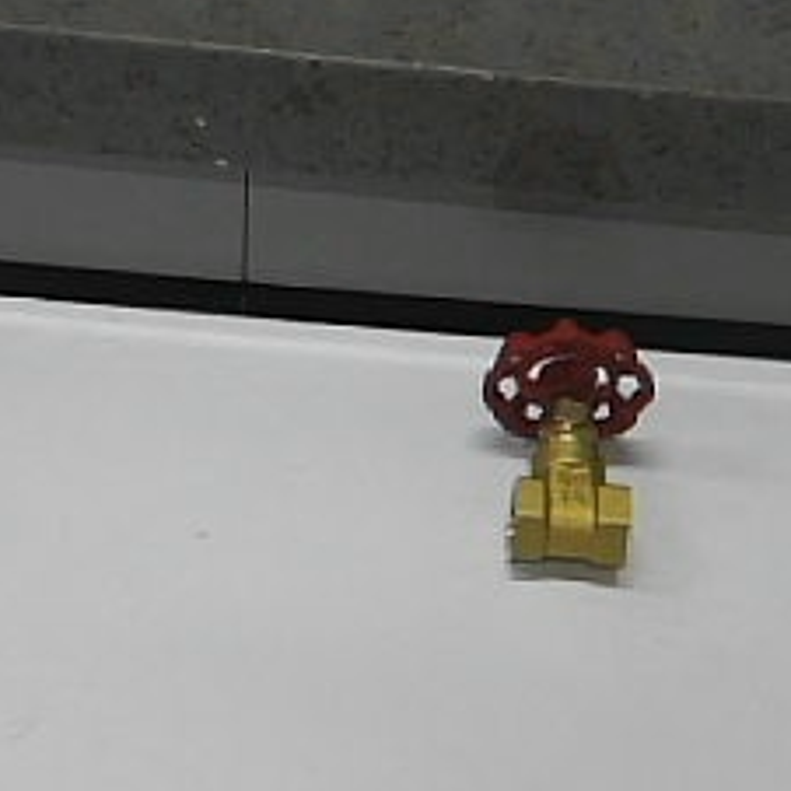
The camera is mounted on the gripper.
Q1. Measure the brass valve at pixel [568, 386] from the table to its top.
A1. 1.6 inches.

